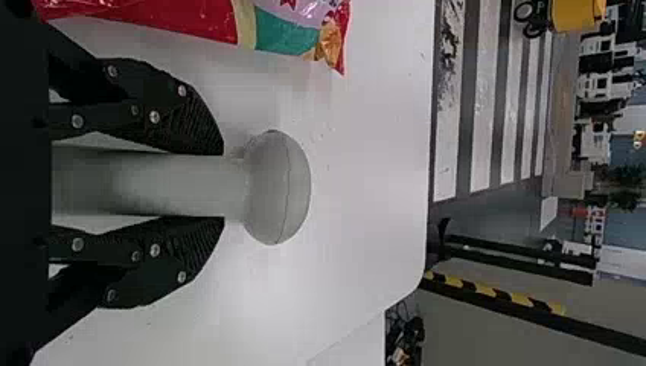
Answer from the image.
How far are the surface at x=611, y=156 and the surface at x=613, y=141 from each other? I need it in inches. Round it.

19 in

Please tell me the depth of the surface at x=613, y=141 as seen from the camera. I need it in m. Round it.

10.48 m

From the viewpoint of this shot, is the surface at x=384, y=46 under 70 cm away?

Yep

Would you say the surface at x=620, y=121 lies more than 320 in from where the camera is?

Yep

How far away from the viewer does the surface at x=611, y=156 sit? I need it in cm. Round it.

1050 cm

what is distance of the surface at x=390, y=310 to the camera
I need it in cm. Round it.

194 cm

